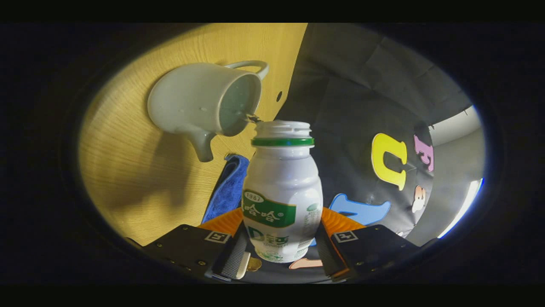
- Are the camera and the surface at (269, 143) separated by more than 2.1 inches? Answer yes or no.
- yes
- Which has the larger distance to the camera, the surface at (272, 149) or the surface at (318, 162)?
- the surface at (318, 162)
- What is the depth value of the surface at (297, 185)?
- 3.1 inches
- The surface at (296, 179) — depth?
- 3.1 inches
